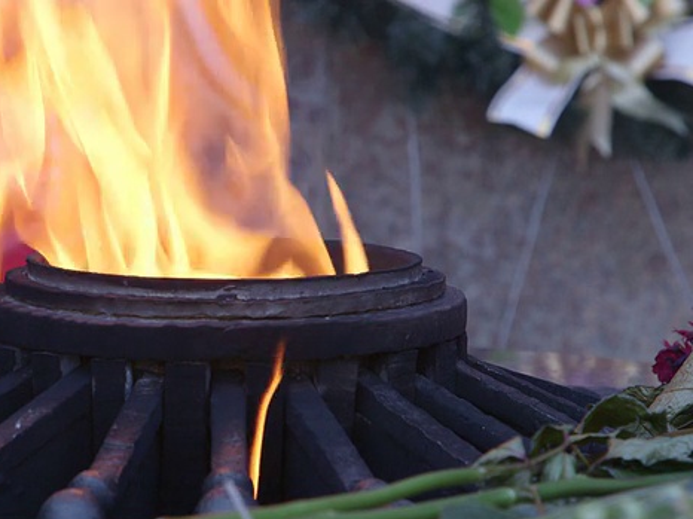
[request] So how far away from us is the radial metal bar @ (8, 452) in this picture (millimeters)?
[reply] Approx. 742 mm
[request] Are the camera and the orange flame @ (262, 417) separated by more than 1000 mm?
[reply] No
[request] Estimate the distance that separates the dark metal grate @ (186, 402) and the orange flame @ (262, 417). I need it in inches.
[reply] Approx. 1.3 in
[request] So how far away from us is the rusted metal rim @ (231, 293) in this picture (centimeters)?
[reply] Approx. 79.3 cm
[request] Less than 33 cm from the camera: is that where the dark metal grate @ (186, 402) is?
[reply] No
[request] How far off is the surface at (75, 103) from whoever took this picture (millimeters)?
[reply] Approx. 923 mm
